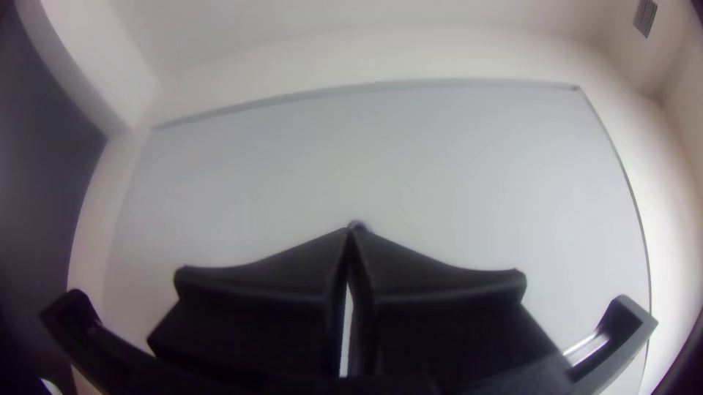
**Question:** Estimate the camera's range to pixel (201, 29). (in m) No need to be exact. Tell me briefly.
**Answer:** Depth: 0.90 metres.

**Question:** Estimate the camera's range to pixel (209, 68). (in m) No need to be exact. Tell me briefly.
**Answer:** Depth: 1.00 metres.

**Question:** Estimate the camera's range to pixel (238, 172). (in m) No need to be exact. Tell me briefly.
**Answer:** Depth: 0.66 metres.

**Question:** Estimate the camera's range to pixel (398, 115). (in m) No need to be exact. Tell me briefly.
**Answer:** Depth: 0.68 metres.

